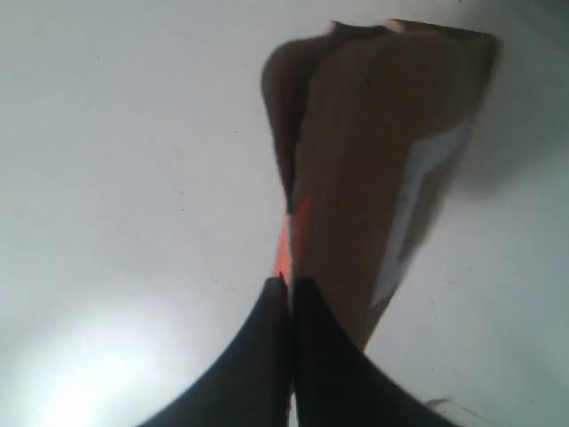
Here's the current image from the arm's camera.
Between pixel column 540, row 342 and pixel column 312, row 391, the greater distance from the camera belongs to pixel column 540, row 342.
In camera coordinates, pixel column 34, row 303 has a depth of fifty-four centimetres.
In this image, the depth of pixel column 524, row 181 is roughly twenty-five centimetres.
